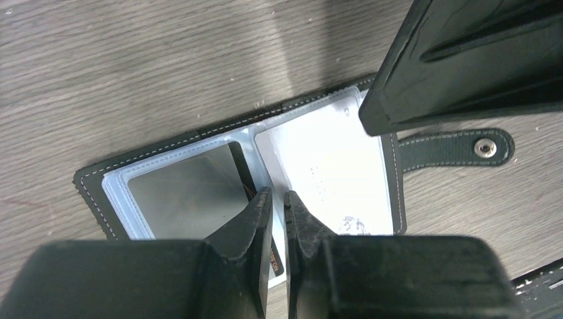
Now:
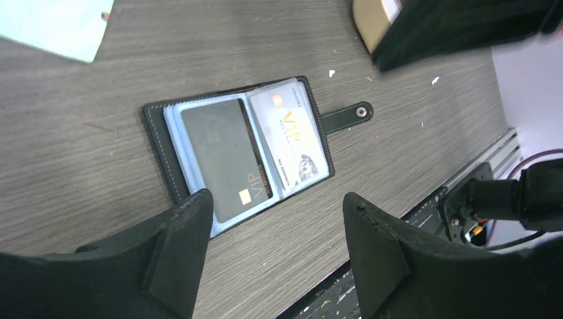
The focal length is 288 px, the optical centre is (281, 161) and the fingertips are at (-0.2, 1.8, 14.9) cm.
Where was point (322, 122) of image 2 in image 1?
[399, 154]
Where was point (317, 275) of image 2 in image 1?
out of view
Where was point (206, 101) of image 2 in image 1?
[172, 157]
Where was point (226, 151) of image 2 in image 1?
[206, 228]
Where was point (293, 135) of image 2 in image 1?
[331, 188]
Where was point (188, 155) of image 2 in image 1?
[145, 236]
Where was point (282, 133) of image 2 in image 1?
[312, 187]
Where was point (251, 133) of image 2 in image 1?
[254, 194]
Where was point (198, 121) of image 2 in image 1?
[157, 191]
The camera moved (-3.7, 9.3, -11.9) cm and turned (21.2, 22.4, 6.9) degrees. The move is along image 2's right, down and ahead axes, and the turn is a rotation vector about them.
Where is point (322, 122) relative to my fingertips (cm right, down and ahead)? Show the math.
Match in image 1: (399, 154)
Lens distortion: small
With the camera's turn undone = (399, 154) rotated by (-21.2, -22.4, -6.9) degrees = (287, 255)
Shift in y = 255 - 122 = 133 px
Pixels from centre = 255 - 161 = 94 px
Depth = (focal length × move down - pixels from centre × move ahead) / shift = (288 × 9.3 - 94 × (-11.9)) / 133 = (2678.4 - (-1118.6)) / 133 = 3797 / 133 = 28.5 cm
Right of the camera = (x - centre x) × depth / focal length = (322 - 281) × 28.5 / 288 = 4.1 cm
Down from the camera = (y - centre y) × depth / focal length = (122 - 161) × 28.5 / 288 = -3.9 cm
Offset = (right, down, depth) - fingertips = (4.1, -3.9, 28.5) - (-0.2, 1.8, 14.9) = (4.3, -5.7, 13.6) cm
Between the fingers? no
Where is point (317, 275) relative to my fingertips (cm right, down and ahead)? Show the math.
Match in image 1: out of view, so can't triangulate
Depth ≈ 27.2 cm
Right of the camera = (x - centre x) × depth / focal length = (317 - 281) × 27.2 / 288 = 3.4 cm
Down from the camera = (y - centre y) × depth / focal length = (275 - 161) × 27.2 / 288 = 10.8 cm
Offset = (right, down, depth) - fingertips = (3.4, 10.8, 27.2) - (-0.2, 1.8, 14.9) = (3.6, 9.0, 12.3) cm
Between the fingers? no
